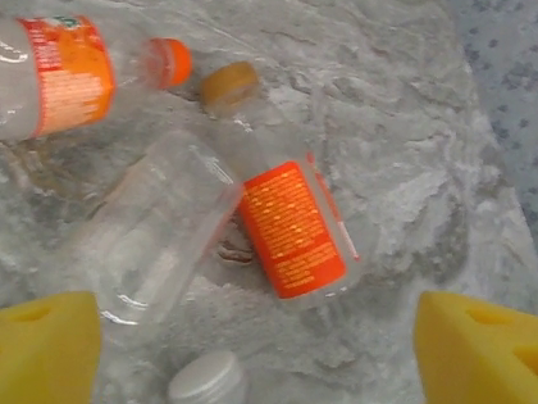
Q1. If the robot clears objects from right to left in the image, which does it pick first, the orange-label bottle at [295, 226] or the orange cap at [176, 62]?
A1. The orange-label bottle

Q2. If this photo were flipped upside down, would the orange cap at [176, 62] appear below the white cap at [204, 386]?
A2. Yes

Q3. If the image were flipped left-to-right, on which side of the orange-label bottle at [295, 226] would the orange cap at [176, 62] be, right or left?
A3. Right

